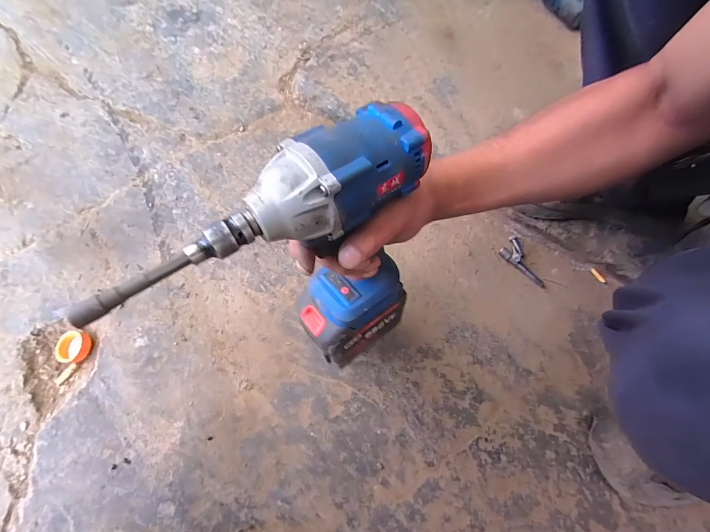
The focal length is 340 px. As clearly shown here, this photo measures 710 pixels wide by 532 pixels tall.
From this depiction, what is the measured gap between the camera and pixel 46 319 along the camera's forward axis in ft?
1.540

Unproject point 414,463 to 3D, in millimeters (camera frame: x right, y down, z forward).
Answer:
(74, 251, 424)

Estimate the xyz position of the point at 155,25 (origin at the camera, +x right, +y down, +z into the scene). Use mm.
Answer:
(-406, -488, 689)

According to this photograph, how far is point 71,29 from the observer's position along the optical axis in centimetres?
67.1

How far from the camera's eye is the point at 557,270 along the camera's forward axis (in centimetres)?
55.5

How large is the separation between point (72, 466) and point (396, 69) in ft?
2.575

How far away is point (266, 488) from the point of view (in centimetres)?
40.1

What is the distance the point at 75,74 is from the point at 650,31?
2.825 feet

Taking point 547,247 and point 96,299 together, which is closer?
point 96,299

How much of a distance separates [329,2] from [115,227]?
63.8 centimetres

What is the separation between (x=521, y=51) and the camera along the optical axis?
66.7cm

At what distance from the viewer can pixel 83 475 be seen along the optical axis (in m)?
0.392

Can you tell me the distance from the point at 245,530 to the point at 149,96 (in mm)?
713

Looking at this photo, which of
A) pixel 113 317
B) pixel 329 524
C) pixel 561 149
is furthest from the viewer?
pixel 113 317

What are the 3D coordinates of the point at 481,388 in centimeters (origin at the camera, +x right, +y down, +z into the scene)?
(17.4, 17.0, 47.0)

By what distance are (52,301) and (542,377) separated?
0.714 m

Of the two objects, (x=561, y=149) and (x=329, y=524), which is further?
(x=329, y=524)

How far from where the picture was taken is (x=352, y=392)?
451mm

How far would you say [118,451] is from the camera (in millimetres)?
405

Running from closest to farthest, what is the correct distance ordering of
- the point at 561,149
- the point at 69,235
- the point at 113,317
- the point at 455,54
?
the point at 561,149, the point at 113,317, the point at 69,235, the point at 455,54

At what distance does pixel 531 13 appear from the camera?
708 millimetres

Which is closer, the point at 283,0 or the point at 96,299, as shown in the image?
the point at 96,299

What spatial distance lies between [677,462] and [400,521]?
31.1 cm
